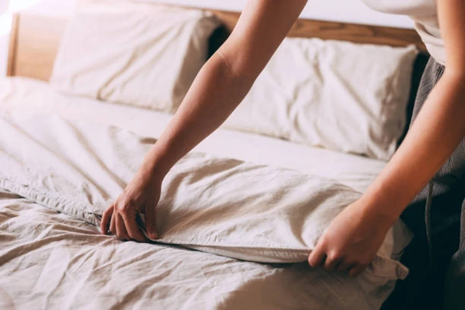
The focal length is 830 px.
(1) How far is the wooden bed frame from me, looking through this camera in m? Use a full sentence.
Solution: The wooden bed frame sits 3.29 meters from the camera.
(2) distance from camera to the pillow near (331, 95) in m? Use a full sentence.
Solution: The pillow near (331, 95) lies at roughly 2.50 meters from the camera.
